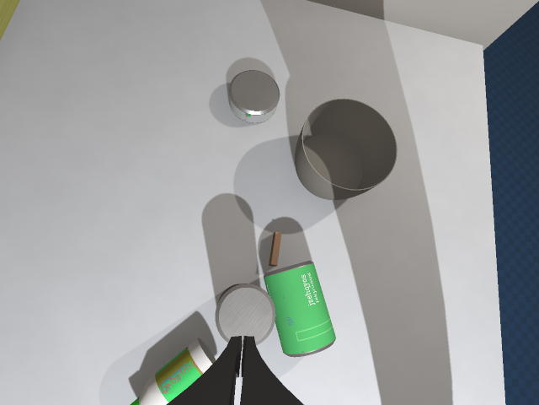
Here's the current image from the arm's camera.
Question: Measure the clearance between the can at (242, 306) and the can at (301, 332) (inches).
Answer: 0.3 inches.

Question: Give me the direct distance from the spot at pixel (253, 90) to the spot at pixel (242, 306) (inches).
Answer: 13.5 inches.

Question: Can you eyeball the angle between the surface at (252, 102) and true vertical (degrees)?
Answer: 90°.

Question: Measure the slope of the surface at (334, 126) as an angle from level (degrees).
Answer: 78°.

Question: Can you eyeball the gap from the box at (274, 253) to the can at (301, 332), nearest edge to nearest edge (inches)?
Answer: 0.2 inches.

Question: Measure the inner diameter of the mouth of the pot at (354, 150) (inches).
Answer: 5.5 inches.

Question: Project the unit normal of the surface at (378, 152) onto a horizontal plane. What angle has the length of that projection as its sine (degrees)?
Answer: 84°.

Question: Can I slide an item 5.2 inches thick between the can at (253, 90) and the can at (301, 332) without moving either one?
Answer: Yes.

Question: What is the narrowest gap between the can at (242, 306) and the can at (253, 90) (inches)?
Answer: 10.4 inches.

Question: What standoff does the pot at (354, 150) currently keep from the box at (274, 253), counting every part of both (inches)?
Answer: 3.2 inches.

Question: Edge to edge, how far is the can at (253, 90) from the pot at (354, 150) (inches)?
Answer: 2.5 inches.

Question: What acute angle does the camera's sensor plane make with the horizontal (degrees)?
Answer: 17°.

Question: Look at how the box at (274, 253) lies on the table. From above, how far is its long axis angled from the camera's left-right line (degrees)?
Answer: 82°.

